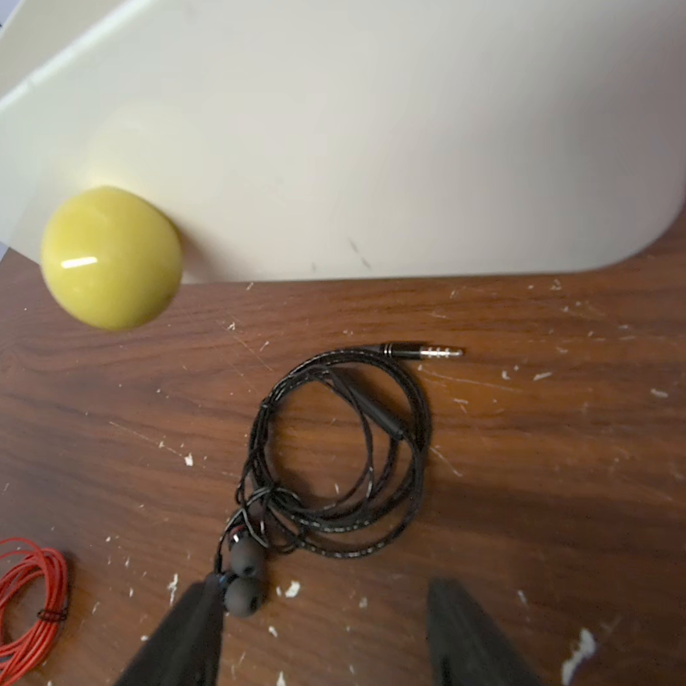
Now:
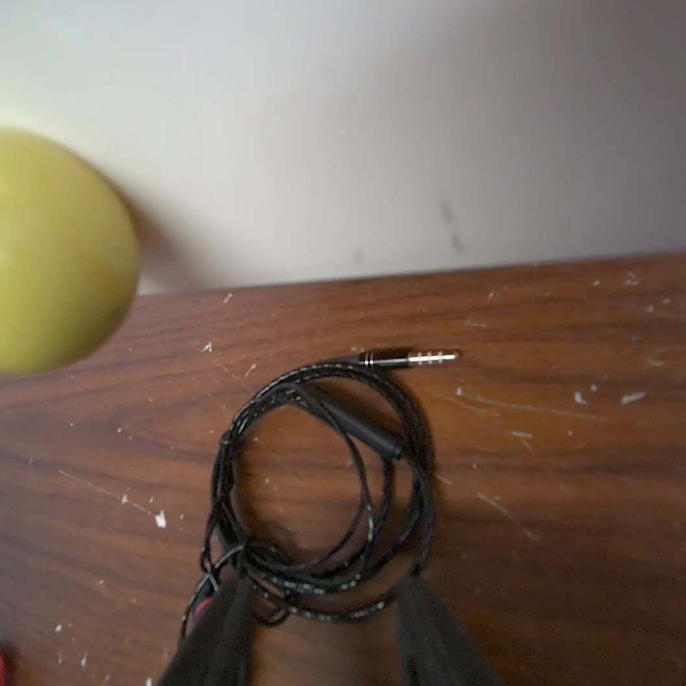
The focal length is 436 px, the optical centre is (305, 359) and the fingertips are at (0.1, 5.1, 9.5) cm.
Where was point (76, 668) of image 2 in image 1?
[121, 567]
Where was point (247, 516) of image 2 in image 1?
[276, 465]
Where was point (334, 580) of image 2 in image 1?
[340, 522]
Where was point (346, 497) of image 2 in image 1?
[341, 446]
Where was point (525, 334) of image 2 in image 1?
[473, 325]
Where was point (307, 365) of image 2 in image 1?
[333, 350]
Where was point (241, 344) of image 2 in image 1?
[258, 325]
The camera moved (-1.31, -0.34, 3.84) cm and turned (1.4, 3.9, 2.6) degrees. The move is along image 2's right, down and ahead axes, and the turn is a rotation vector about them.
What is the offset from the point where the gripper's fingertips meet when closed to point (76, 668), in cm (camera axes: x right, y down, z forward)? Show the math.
Match in image 1: (121, 567)
Lens distortion: small
Corrected for the turn = (121, 567) rotated by (-1.4, -3.9, -2.6) degrees = (93, 596)
Disparity in y = 596 − 668 = -72 px
Pixels from centre = 596 − 359 = 237 px
Depth = (focal length × move down − pixels from centre × move ahead) ÷ disparity = (436 × (-0.34) − 237 × 3.84) ÷ (-72) = (-148.24 − 910.08) ÷ (-72) = -1058.32 ÷ (-72) = 14.7 cm
Right of the camera ≈ -7.8 cm
Down from the camera ≈ 9.8 cm
From the fingertips = (right, down, depth) − fingertips = (-7.8, 9.8, 14.7) − (0.1, 5.1, 9.5) = (-7.9, 4.7, 5.2) cm
Between the fingers? no
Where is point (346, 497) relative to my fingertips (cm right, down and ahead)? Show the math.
Match in image 1: (341, 446)
Lens distortion: small
Corrected for the turn = (341, 446) rotated by (-1.4, -3.9, -2.6) degrees = (316, 456)
Disparity in y = 456 − 497 = -41 px
Pixels from centre = 456 − 359 = 97 px
Depth = (focal length × move down − pixels from centre × move ahead) ÷ disparity = (436 × (-0.34) − 97 × 3.84) ÷ (-41) = (-148.24 − 372.48) ÷ (-41) = -520.72 ÷ (-41) = 12.7 cm
Right of the camera ≈ 1.2 cm
Down from the camera ≈ 3.7 cm
From the fingertips = (right, down, depth) − fingertips = (1.2, 3.7, 12.7) − (0.1, 5.1, 9.5) = (1.1, -1.4, 3.2) cm
Between the fingers? no
